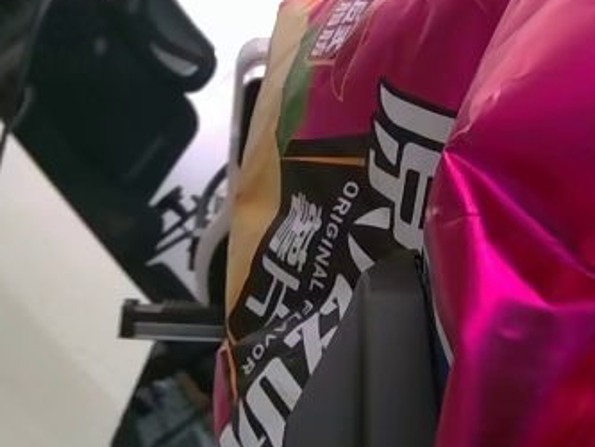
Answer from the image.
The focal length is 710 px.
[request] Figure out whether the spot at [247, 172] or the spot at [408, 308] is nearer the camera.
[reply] the spot at [408, 308]
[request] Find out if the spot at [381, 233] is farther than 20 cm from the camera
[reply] no
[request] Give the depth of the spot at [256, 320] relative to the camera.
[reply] 13.9 cm
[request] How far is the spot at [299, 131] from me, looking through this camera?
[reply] 13.9 cm
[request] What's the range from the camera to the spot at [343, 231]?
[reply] 12.3 cm
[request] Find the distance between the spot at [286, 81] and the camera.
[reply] 14.6 cm
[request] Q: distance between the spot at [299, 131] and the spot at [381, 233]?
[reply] 3.4 cm
